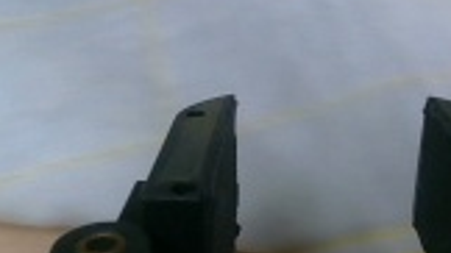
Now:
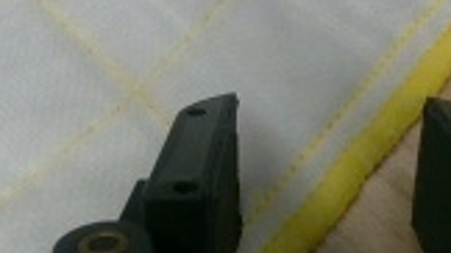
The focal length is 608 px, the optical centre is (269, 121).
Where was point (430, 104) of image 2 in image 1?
on the gripper
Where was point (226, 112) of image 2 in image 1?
on the gripper
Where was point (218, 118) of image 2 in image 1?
on the gripper
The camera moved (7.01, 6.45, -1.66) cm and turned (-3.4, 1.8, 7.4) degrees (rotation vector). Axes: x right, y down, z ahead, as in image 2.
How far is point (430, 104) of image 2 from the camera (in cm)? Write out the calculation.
In image 1: it moves with the camera, so can't triangulate
Estimated depth ≈ 9.2 cm
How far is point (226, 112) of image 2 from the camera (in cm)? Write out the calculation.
In image 1: it moves with the camera, so can't triangulate
Estimated depth ≈ 9.0 cm
